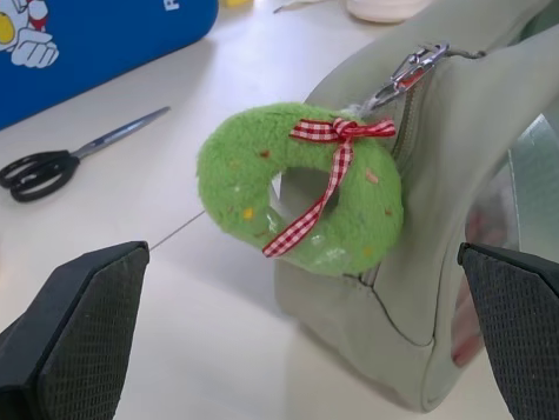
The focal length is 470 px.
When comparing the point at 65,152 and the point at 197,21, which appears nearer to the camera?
the point at 65,152

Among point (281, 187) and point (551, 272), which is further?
point (281, 187)

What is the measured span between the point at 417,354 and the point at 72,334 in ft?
0.503

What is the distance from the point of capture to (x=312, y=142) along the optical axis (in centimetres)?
15.6

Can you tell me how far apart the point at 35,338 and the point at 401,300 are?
0.143m

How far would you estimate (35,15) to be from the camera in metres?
0.430

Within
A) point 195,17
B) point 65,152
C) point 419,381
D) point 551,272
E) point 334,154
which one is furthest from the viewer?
point 195,17

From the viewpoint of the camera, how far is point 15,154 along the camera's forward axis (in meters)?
0.422

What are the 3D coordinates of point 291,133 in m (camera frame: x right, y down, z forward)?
(0.004, -0.025, 0.155)

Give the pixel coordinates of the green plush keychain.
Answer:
(299, 187)

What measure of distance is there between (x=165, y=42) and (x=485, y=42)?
42.6 centimetres

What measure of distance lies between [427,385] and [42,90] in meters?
0.449

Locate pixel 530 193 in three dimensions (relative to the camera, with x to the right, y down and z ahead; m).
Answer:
(0.089, -0.006, 0.168)

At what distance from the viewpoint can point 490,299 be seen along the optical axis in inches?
3.64

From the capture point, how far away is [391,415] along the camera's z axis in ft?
0.719

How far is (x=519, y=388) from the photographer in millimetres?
81

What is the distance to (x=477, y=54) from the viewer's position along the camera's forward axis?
0.168m

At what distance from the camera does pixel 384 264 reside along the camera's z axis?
18.0 centimetres
